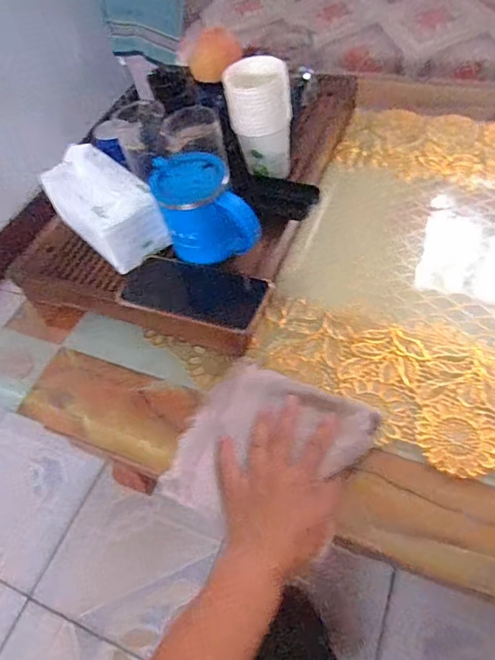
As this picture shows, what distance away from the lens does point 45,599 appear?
85.6 cm

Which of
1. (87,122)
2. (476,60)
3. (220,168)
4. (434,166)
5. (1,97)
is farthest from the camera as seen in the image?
(87,122)

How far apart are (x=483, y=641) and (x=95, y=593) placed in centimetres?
65.2

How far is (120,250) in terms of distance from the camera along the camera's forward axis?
0.549 m

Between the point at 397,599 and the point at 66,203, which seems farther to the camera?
the point at 397,599

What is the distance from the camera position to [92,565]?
2.877 feet

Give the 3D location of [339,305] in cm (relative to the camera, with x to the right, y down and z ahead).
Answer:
(11.3, -3.0, 58.0)

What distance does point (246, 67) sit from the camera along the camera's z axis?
54.0 cm

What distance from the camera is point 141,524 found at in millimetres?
907

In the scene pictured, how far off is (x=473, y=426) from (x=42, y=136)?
132.5cm

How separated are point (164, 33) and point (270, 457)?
4.307ft

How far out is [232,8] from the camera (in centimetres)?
130.7

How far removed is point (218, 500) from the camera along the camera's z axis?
449 mm

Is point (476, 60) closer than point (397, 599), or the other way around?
point (397, 599)

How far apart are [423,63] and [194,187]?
88.9 cm

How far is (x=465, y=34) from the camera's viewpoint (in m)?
1.083

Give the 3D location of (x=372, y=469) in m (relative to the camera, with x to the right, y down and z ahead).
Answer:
(0.122, 0.136, 0.461)

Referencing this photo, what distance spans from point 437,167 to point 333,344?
35.2 cm

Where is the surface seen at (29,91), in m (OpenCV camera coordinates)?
(-0.585, -0.638, 1.267)

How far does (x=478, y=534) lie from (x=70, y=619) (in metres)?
0.733

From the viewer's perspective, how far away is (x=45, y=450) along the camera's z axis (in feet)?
3.329

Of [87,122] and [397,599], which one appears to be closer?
[397,599]

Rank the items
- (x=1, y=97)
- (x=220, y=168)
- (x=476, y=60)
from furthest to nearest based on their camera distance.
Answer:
(x=1, y=97) > (x=476, y=60) > (x=220, y=168)
